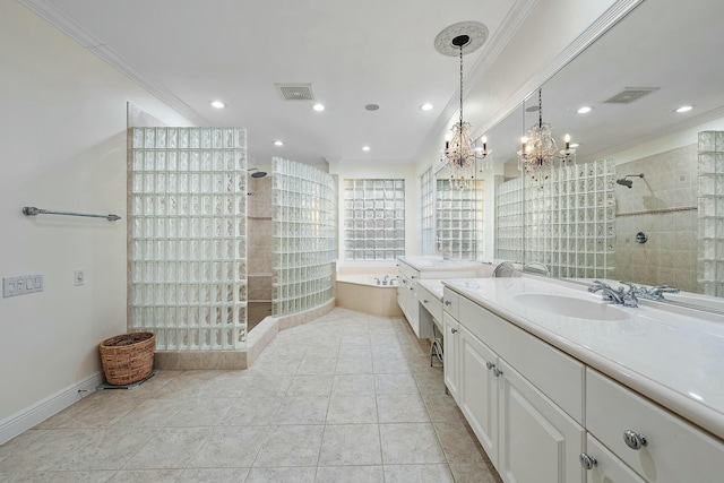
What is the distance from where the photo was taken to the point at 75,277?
1975 mm

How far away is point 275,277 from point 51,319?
6.06 feet

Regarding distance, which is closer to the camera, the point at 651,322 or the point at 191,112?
the point at 651,322

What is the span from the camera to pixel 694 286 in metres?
0.98

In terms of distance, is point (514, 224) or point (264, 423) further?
point (514, 224)

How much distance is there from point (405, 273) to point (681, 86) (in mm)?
2671

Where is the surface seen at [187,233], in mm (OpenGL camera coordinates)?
(-1530, 69, -2482)

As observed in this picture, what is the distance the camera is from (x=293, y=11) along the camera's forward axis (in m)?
1.80

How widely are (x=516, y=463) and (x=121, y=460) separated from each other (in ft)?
5.99

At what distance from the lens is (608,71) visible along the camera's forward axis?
48.3 inches

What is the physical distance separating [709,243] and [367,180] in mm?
4404

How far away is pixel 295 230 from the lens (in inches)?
142

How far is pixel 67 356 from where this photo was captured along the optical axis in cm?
192

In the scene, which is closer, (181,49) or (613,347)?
(613,347)

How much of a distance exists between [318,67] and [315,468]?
8.99ft

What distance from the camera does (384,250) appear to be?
16.7 ft

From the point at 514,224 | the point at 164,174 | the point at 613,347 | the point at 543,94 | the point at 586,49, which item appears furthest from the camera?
the point at 164,174

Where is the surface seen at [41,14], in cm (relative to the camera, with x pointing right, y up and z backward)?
(-199, 141, -176)

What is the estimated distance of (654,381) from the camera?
54cm

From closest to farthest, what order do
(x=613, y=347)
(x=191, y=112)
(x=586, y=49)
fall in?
(x=613, y=347)
(x=586, y=49)
(x=191, y=112)

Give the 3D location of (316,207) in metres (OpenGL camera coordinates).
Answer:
(-0.63, 0.47, -3.92)

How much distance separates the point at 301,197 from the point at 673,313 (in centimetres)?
339

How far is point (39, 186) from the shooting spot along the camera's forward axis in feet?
5.77
